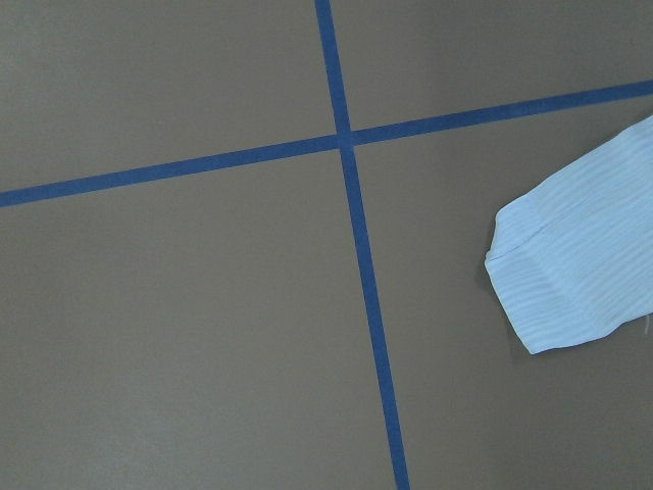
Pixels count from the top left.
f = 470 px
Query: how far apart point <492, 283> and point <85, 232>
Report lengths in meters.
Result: about 0.285 m
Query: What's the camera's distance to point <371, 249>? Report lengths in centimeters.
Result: about 33.1 cm
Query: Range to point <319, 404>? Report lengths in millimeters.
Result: about 340 mm
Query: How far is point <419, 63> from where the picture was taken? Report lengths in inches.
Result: about 12.7 in
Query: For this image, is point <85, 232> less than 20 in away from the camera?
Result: yes
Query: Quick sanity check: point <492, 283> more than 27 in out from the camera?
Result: no
